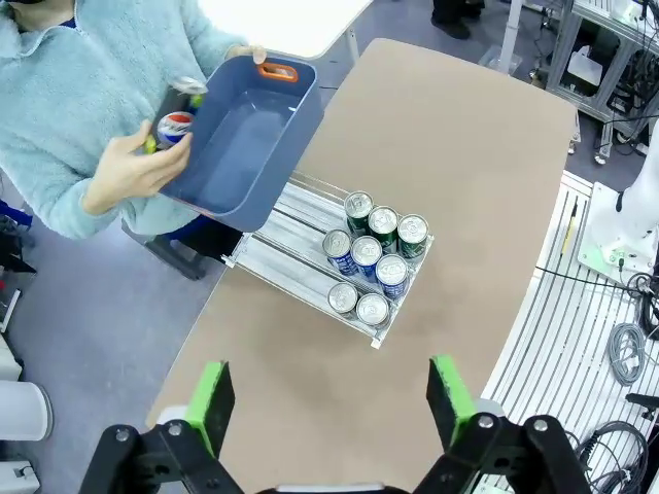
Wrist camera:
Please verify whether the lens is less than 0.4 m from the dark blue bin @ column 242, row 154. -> No.
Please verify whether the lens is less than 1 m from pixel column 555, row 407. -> Yes.
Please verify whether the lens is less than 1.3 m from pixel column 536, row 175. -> Yes.
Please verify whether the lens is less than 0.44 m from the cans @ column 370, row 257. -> No.
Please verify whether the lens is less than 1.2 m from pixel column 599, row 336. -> Yes.
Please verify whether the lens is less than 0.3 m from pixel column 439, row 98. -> No.
